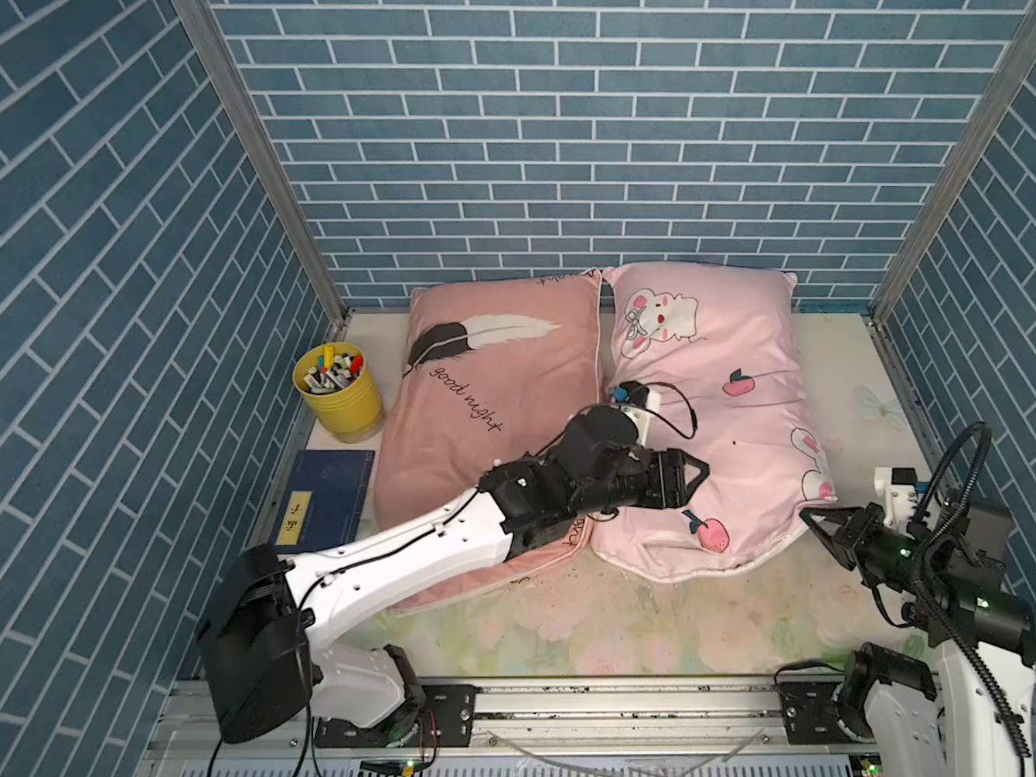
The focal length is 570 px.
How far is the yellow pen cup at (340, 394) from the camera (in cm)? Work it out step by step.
Actual size ≈ 19.2 cm
Edges: (316, 345), (365, 443)
Size in pixels = √((365 − 316)² + (443 − 345)²) = 110 px
Depth = focal length × actual size ÷ size in pixels = 570 × 19.2 ÷ 110 = 99.5 cm
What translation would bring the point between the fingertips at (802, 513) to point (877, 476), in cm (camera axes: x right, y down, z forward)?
8.6, -5.5, -2.9
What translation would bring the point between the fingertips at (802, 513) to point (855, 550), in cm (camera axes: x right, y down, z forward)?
2.1, 1.4, -10.6
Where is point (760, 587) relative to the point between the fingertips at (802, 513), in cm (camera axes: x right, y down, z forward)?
-2.5, 13.8, 10.1
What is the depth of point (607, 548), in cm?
86.2
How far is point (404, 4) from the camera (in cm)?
81.0
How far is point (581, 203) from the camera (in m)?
1.070
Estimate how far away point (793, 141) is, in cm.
97.6
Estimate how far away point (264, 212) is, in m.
1.004
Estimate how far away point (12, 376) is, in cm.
55.5
